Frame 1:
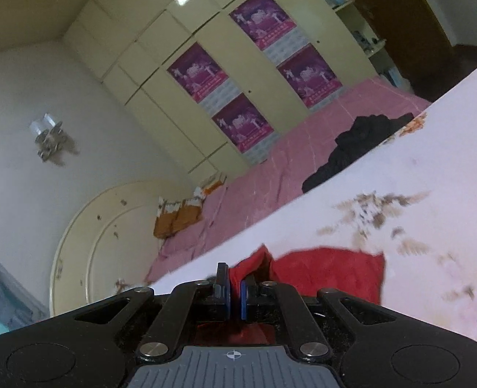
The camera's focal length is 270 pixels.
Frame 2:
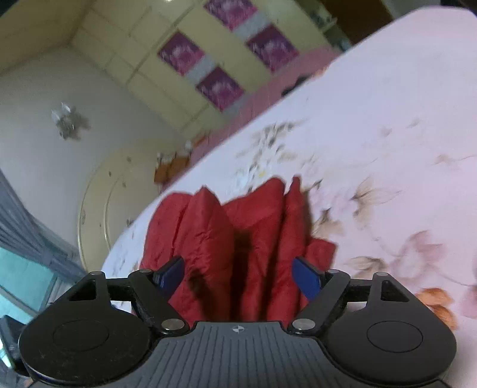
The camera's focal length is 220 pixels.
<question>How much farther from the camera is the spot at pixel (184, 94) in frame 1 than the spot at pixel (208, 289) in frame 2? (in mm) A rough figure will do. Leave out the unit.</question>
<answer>2191</answer>
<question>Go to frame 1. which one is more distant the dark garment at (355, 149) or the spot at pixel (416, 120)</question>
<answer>dark garment at (355, 149)</answer>
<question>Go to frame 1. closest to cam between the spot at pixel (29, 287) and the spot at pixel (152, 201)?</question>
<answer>spot at pixel (29, 287)</answer>
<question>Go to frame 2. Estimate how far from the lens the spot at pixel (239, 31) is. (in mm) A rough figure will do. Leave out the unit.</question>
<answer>1761</answer>
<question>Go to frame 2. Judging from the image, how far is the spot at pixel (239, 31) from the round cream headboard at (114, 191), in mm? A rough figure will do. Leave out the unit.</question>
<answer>1957</answer>
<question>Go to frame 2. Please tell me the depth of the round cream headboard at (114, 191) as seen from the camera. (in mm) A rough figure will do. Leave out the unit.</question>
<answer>1600</answer>
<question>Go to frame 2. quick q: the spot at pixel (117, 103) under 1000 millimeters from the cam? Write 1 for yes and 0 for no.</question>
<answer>0</answer>
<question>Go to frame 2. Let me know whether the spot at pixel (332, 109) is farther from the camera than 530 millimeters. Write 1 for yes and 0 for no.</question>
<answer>0</answer>
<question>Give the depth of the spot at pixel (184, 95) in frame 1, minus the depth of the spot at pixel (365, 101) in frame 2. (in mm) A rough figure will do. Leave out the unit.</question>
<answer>2053</answer>
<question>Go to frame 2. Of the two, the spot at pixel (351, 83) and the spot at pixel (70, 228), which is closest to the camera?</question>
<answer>spot at pixel (351, 83)</answer>
